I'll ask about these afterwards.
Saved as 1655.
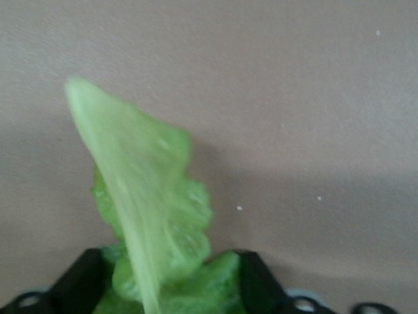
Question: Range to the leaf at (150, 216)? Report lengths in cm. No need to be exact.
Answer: 12cm

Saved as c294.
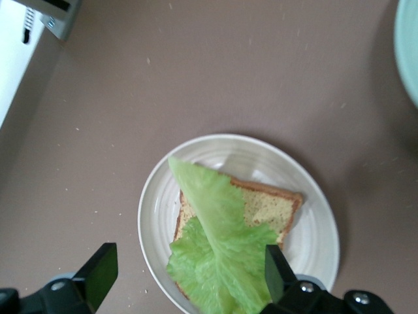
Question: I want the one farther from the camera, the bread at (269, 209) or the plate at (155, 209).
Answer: the plate

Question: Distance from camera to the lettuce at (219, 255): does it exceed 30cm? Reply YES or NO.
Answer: NO

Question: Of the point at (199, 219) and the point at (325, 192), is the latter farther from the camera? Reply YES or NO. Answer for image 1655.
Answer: YES

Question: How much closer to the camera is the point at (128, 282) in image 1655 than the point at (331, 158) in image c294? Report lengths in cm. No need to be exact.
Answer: 9cm

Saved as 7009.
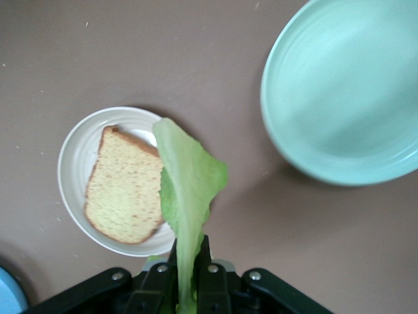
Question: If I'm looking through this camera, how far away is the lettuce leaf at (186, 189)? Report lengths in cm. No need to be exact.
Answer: 13cm

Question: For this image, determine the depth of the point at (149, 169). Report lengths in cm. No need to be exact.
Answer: 30cm

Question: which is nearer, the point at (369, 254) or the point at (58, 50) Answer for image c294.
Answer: the point at (369, 254)

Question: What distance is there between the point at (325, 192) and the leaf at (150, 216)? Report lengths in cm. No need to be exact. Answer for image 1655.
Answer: 7cm

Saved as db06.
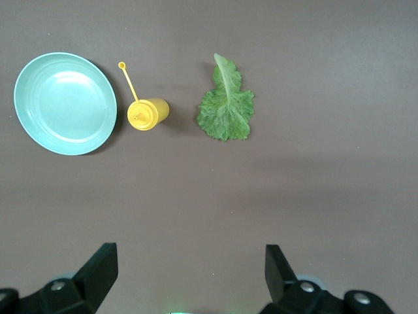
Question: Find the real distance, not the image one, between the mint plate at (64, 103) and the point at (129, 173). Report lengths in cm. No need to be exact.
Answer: 19cm

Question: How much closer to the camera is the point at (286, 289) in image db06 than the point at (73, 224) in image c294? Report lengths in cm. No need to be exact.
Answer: 24cm

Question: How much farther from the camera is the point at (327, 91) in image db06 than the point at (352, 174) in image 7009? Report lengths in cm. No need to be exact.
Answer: 25cm

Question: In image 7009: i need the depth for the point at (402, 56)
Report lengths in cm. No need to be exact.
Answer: 25cm

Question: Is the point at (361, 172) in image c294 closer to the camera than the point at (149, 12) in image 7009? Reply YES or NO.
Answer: YES

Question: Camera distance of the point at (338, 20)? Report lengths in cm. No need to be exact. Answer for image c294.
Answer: 21cm

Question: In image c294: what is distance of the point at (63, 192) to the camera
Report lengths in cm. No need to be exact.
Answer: 36cm

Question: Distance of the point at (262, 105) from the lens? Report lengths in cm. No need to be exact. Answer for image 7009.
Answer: 26cm

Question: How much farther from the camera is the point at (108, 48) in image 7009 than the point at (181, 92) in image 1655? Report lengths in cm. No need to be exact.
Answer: 16cm

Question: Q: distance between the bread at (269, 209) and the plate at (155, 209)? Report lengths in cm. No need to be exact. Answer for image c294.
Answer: 12cm

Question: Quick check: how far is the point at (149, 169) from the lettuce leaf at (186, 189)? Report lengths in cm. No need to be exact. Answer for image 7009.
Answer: 17cm

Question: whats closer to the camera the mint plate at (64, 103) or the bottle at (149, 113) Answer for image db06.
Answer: the bottle

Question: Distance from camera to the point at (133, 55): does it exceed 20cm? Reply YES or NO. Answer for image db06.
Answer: YES

